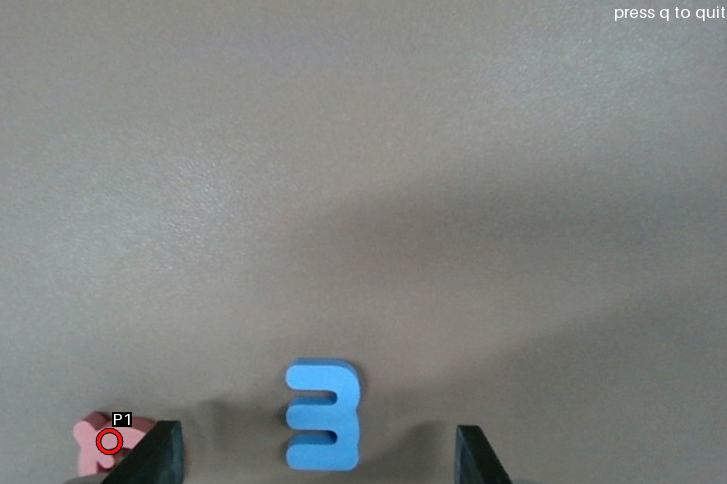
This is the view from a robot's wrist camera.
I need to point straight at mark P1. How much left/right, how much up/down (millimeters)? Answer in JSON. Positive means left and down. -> {"left_mm": 71, "down_mm": -5}
